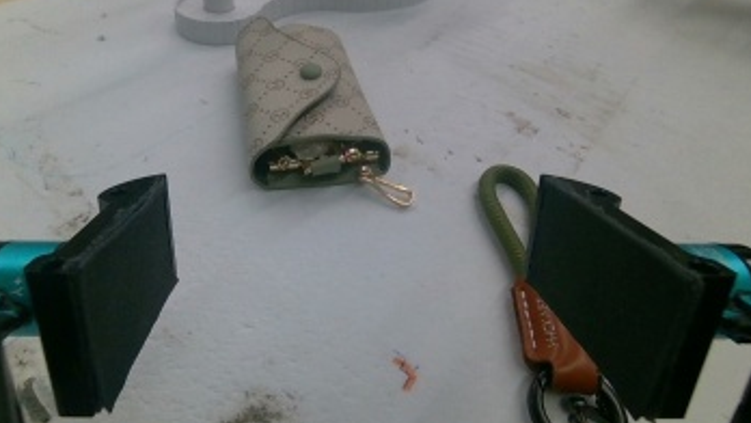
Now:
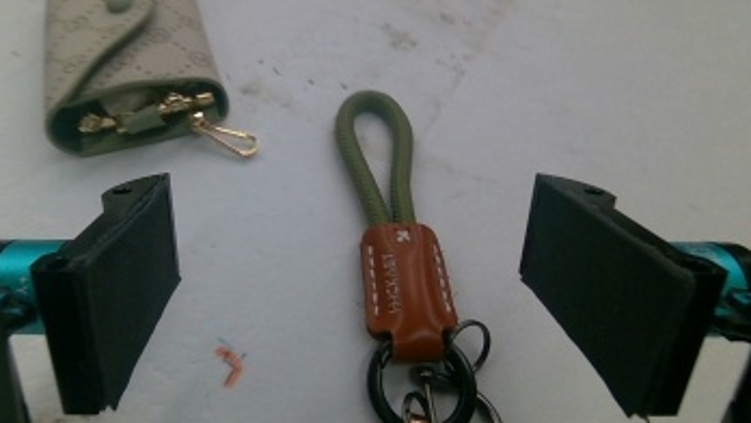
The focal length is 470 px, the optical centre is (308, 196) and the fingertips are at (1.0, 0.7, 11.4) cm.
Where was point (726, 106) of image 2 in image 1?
out of view
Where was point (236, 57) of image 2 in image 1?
[385, 124]
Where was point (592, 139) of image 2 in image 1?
[706, 229]
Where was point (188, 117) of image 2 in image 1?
[359, 168]
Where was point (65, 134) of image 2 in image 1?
[260, 170]
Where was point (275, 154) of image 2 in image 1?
[426, 207]
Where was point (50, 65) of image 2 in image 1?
[257, 114]
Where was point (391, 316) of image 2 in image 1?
[549, 349]
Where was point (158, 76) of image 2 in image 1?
[343, 132]
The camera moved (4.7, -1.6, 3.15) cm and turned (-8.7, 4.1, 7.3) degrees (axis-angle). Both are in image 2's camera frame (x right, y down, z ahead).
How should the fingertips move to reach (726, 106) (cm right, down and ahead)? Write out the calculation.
Same point in image 1: out of view, so can't triangulate
Depth by eye ≈ 19.5 cm
Right of the camera ≈ 17.5 cm
Down from the camera ≈ -3.8 cm
Offset = (right, down, depth) − fingertips = (17.5, -3.8, 19.5) − (1.0, 0.7, 11.4) = (16.5, -4.5, 8.1) cm
Between the fingers? no
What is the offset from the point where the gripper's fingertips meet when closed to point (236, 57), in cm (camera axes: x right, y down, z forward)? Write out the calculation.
Same point in image 1: (385, 124)
Lens distortion: small
Without the rotation = (385, 124) rotated by (8.7, -4.1, -7.3) degrees = (338, 42)
Disparity in x = 338 − 236 = 102 px
Pixels from centre = 338 − 308 = 30 px
Depth = (focal length × move right − pixels from centre × move ahead) / disparity = (470 × 4.7 − 30 × 3.15) / 102 = (2209 − 94.5) / 102 = 2114.5 / 102 = 20.7 cm
Right of the camera = (x − centre x) × depth / focal length = (236 − 308) × 20.7 / 470 = -3.2 cm
Down from the camera = (y − centre y) × depth / focal length = (57 − 196) × 20.7 / 470 = -6.1 cm
Offset = (right, down, depth) − fingertips = (-3.2, -6.1, 20.7) − (1.0, 0.7, 11.4) = (-4.2, -6.8, 9.3) cm
Between the fingers? no
